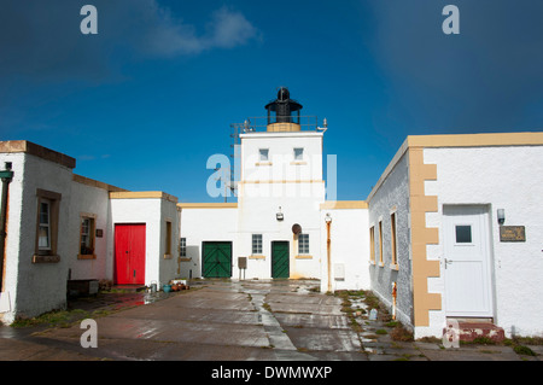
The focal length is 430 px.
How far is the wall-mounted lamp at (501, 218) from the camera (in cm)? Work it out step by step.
Opposite edges: (500, 208), (501, 225)
Physical size ~ 29.2 cm
Size in the image = sqrt((501 - 500)**2 + (225 - 208)**2) = 17 px
Depth = focal length * physical size / size in the image = 430 * 29.2 / 17 = 738.6 cm
